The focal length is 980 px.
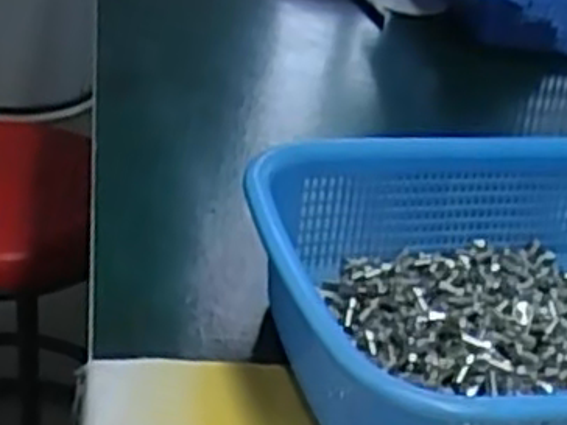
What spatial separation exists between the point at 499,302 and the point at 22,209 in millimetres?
689

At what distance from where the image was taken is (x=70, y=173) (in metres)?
1.038

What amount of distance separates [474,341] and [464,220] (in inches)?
4.29

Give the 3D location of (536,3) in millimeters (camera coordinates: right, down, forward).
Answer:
(211, -174, 826)

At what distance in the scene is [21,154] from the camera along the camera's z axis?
1.078m

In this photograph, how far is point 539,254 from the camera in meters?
0.547

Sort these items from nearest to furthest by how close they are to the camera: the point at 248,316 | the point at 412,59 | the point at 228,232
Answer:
the point at 248,316
the point at 228,232
the point at 412,59

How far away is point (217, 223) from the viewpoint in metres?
0.564

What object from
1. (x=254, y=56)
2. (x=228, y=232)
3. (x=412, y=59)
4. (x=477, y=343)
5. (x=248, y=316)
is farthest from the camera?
(x=412, y=59)

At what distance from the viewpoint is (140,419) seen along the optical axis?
422 mm

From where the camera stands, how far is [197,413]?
1.409 feet

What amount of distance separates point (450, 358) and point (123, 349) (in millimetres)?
148

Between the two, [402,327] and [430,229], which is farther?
[430,229]

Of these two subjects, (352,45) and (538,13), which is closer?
(538,13)

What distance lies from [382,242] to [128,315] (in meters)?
0.141

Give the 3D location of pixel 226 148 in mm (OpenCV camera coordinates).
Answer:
(-39, -44, 671)

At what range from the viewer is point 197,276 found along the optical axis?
20.30 inches

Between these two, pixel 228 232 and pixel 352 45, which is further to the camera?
pixel 352 45

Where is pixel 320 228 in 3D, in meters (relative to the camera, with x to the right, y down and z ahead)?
(0.019, 0.008, 0.514)

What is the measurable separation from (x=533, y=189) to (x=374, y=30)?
45.5 centimetres

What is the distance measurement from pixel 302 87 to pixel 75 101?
165.8 centimetres

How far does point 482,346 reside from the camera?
0.440 metres

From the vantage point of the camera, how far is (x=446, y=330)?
1.487 feet
